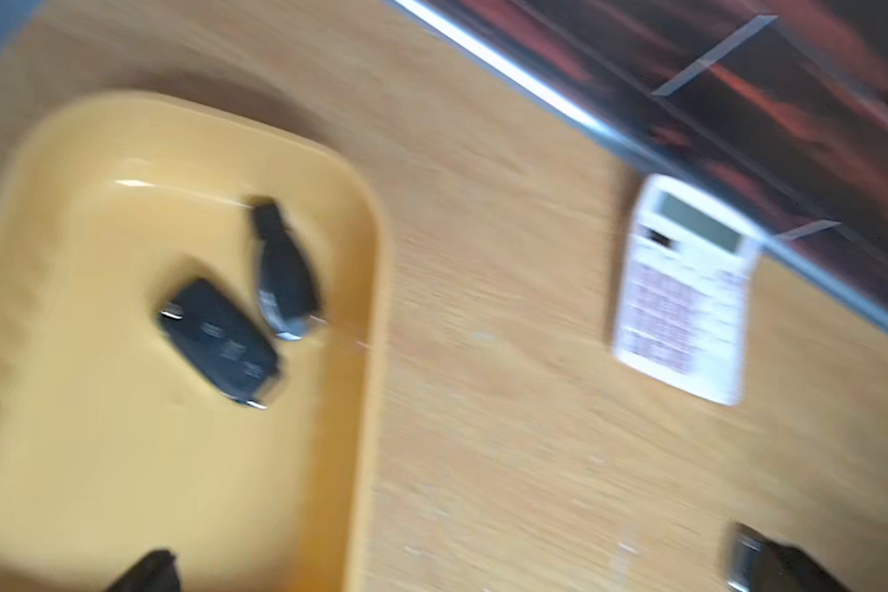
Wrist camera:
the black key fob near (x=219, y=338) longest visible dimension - 6.6 cm.
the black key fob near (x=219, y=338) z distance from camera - 30.6 cm.
